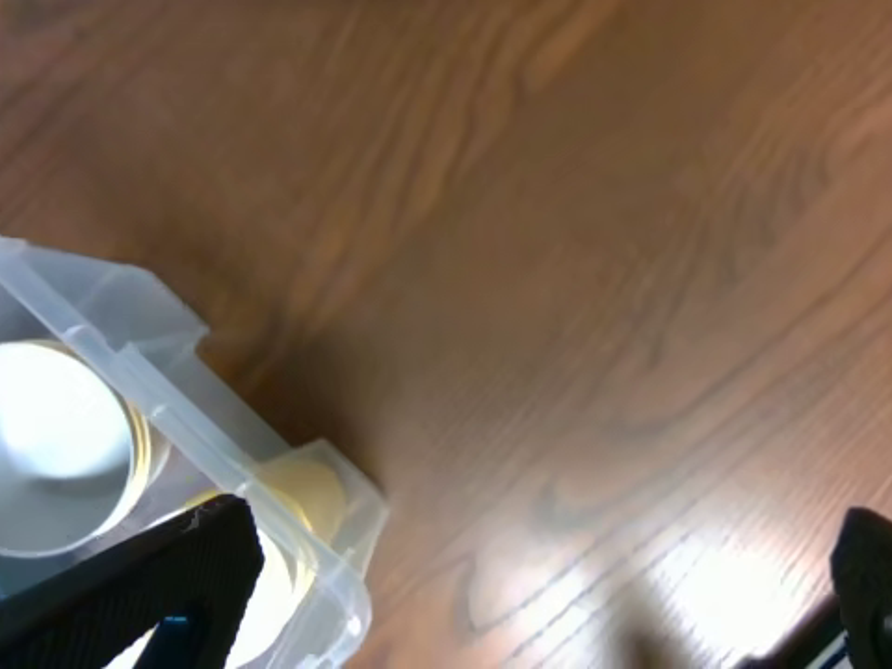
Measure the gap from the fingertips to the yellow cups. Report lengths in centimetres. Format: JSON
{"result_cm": 42.0}
